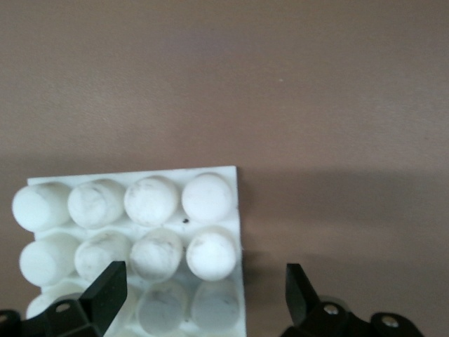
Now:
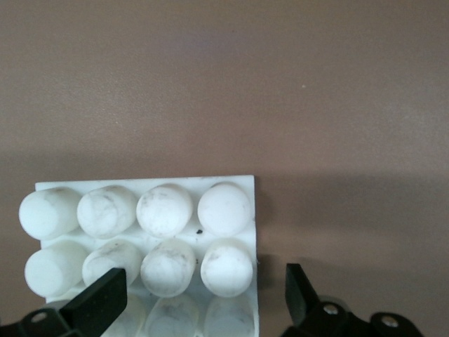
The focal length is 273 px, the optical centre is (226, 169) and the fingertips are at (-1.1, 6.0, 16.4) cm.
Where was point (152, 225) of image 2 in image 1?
[139, 215]
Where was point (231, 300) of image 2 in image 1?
[216, 283]
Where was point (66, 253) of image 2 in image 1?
[58, 244]
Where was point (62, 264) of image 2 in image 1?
[55, 254]
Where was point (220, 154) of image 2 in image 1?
[204, 147]
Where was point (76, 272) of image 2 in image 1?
[68, 262]
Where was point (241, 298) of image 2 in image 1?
[226, 282]
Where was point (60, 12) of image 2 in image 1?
[46, 14]
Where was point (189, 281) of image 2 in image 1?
[176, 267]
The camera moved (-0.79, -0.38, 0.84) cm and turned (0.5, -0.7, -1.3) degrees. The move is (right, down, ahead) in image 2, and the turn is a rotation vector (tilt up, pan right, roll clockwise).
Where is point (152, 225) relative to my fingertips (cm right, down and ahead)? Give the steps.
Match in image 1: (139, 215)
Lens distortion: small
With the camera's turn undone = (139, 215) rotated by (-0.5, 0.7, 1.3) degrees = (141, 215)
Disparity in x = 141 - 152 = -11 px
Pixels from centre = 141 - 226 = -85 px
Depth = (focal length * move right - pixels from centre * move ahead) / disparity = (273 * (-0.79) - (-85) * 0.84) / (-11) = (-215.67 - (-71.4)) / (-11) = -144.27 / (-11) = 13.1 cm
Right of the camera = (x - centre x) * depth / focal length = (152 - 226) * 13.1 / 273 = -3.6 cm
Down from the camera = (y - centre y) * depth / focal length = (225 - 169) * 13.1 / 273 = 2.7 cm
Offset = (right, down, depth) - fingertips = (-3.6, 2.7, 13.1) - (-1.1, 6.0, 16.4) = (-2.5, -3.3, -3.3) cm
Is that point where the fingertips would close? no
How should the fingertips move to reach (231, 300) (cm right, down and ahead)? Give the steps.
Match in image 1: (216, 283)
Lens distortion: small
With the camera's turn undone = (216, 283) rotated by (-0.5, 0.7, 1.3) degrees = (217, 286)
Disparity in x = 217 - 231 = -14 px
Pixels from centre = 217 - 226 = -9 px
Depth = (focal length * move right - pixels from centre * move ahead) / disparity = (273 * (-0.79) - (-9) * 0.84) / (-14) = (-215.67 - (-7.56)) / (-14) = -208.11 / (-14) = 14.9 cm
Right of the camera = (x - centre x) * depth / focal length = (231 - 226) * 14.9 / 273 = 0.3 cm
Down from the camera = (y - centre y) * depth / focal length = (300 - 169) * 14.9 / 273 = 7.1 cm
Offset = (right, down, depth) - fingertips = (0.3, 7.1, 14.9) - (-1.1, 6.0, 16.4) = (1.4, 1.1, -1.5) cm
Is that point where the fingertips would close? maybe
